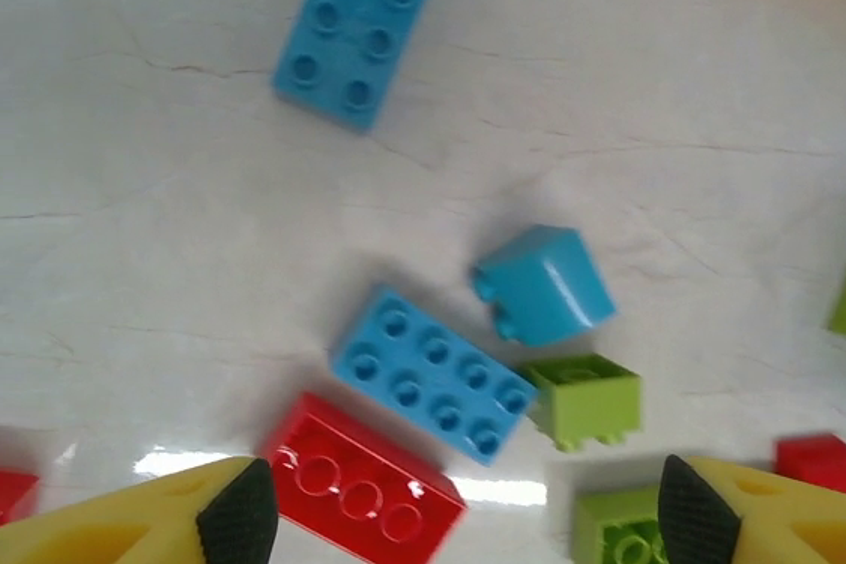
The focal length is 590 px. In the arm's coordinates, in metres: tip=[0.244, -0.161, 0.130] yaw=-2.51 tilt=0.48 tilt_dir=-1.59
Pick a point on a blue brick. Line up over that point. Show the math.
Blue brick: pixel (433, 373)
Spot straight below the gripper: (373, 357)
Error right in the picture ≈ 0.019 m
Error up in the picture ≈ -0.006 m
Picture right, in the arm's axes = (cos(yaw), sin(yaw)) = (cos(-2.51), sin(-2.51)) = (-0.807, -0.590)
Picture up, in the arm's axes = (-sin(yaw), cos(yaw)) = (0.590, -0.807)
Move = error right * picture right + error up * picture up = 0.019 * (-0.807, -0.590) + (-0.006) * (0.590, -0.807) = (-0.019, -0.006) m
Target = tip + move = (0.244, -0.161) + (-0.019, -0.006) = (0.225, -0.167) m
Length of the move = sqrt((-0.019)^2 + (-0.006)^2) = 0.01992 m
Lined up before moving (within 0.02 m)? 0.01992 < 0.02, so yes
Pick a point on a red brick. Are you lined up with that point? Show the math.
Red brick: pixel (364, 486)
Spot straight below the gripper: (373, 357)
Error right in the picture ≈ -0.004 m
Error up in the picture ≈ -0.041 m
Picture right, in the arm's axes = (cos(yaw), sin(yaw)) = (cos(-2.51), sin(-2.51)) = (-0.807, -0.590)
Picture up, in the arm's axes = (-sin(yaw), cos(yaw)) = (0.590, -0.807)
Move = error right * picture right + error up * picture up = -0.004 * (-0.807, -0.590) + (-0.041) * (0.590, -0.807) = (-0.021, 0.035) m
Target = tip + move = (0.244, -0.161) + (-0.021, 0.035) = (0.223, -0.126) m
Length of the move = sqrt((-0.021)^2 + 0.035^2) = 0.041 m
Lined up (within 0.02 m)? 0.041 >= 0.02, so no
